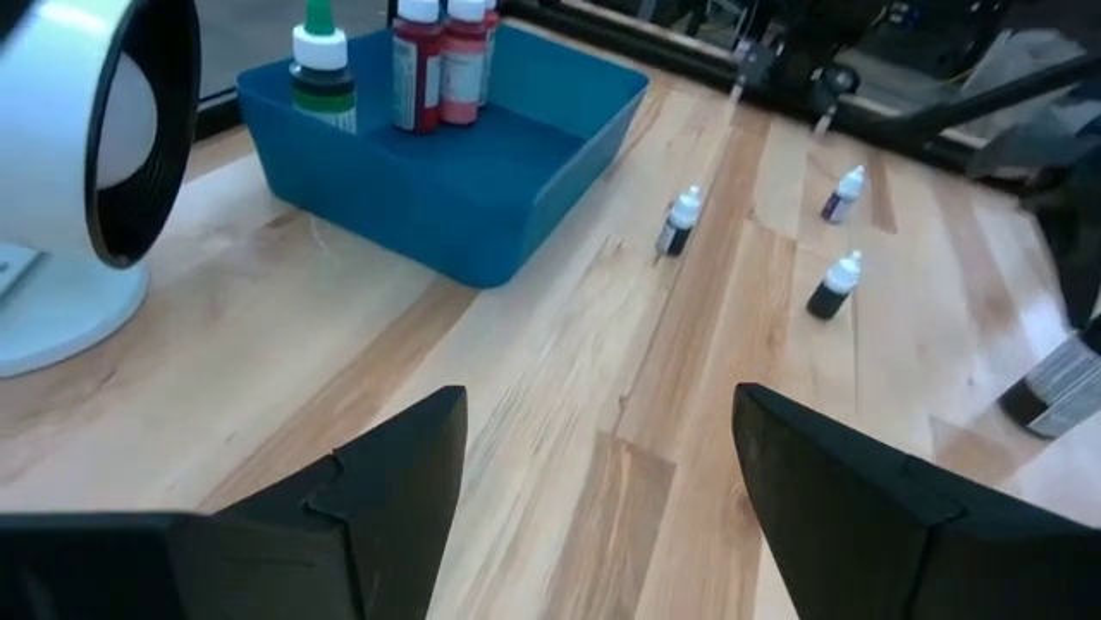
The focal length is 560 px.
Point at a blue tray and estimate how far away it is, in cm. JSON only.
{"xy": [456, 195], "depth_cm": 28.3}
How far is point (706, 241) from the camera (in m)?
0.416
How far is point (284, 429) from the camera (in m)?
0.235
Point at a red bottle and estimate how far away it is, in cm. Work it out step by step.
Pixel: (418, 33)
Opposite edges: (394, 66), (439, 66)
Apparent size = 439 − 394 = 45 px
True size ≈ 3.2 cm
Distance from the camera = focal length × true size / apparent size = 560 × 3.2 / 45 = 39.8 cm
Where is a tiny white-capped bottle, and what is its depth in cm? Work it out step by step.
Pixel: (682, 217)
Opposite edges: (664, 253), (698, 186)
Apparent size = √((698 − 664)² + (253 − 186)²) = 75 px
True size ≈ 4.9 cm
Distance from the camera = focal length × true size / apparent size = 560 × 4.9 / 75 = 36.6 cm
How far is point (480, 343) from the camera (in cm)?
29.5
